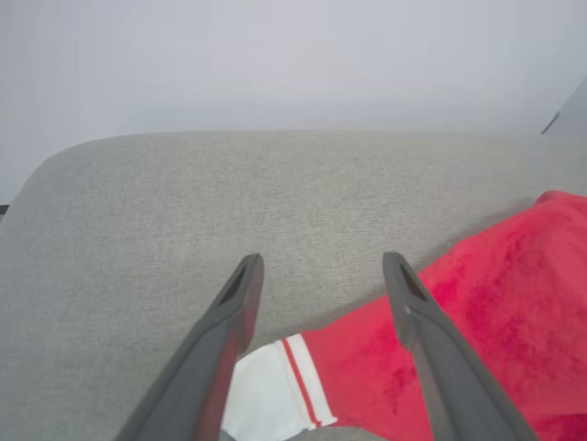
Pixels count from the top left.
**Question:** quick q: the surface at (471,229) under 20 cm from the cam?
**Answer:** no

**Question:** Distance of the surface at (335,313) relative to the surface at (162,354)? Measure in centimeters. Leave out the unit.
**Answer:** 14.5

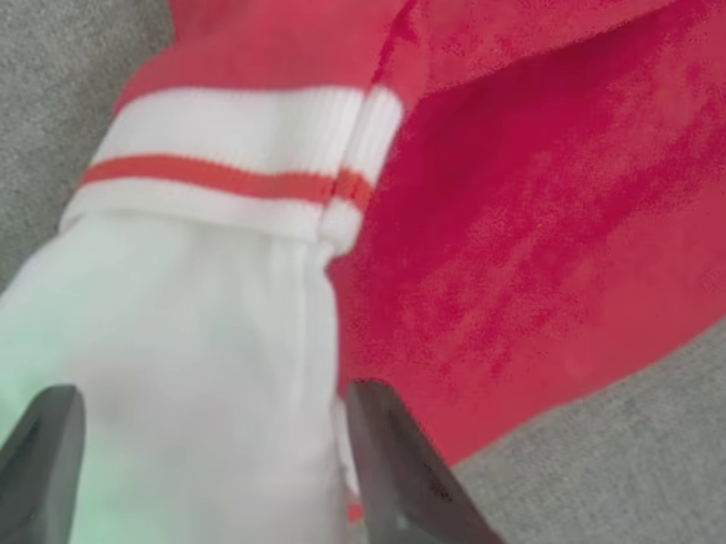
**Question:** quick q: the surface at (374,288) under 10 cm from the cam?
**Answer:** no

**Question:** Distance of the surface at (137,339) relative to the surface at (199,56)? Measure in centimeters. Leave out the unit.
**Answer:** 5.0

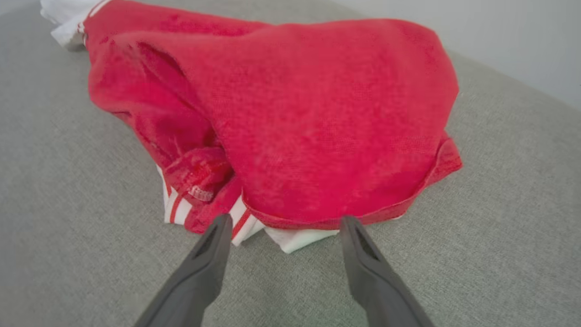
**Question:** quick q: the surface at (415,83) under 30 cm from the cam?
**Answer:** yes

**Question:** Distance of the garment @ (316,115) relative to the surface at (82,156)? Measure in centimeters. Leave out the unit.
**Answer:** 18.7

